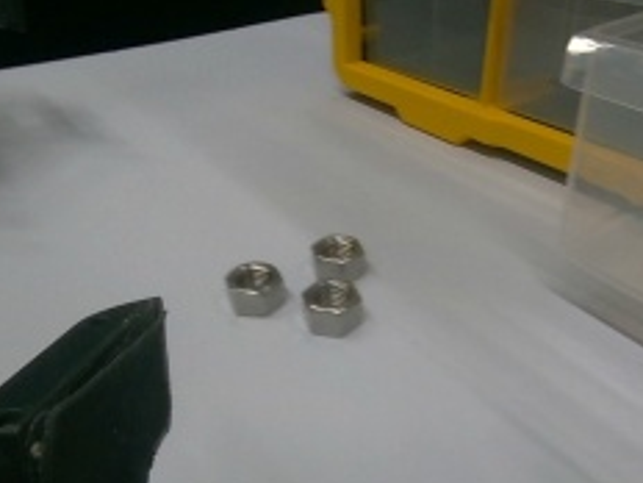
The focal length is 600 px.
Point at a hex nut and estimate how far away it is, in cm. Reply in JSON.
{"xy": [339, 256], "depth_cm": 26.3}
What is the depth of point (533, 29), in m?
0.30
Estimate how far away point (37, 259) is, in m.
0.27
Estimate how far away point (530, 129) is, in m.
0.32
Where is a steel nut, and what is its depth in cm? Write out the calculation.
Pixel: (259, 292)
Opposite edges: (232, 297), (282, 280)
Apparent span = sqrt((282 - 232)^2 + (297 - 280)^2) = 53 px
Real span: about 2.0 cm
Distance from the camera = focal length * real span / apparent span = 600 * 2.0 / 53 = 22.6 cm
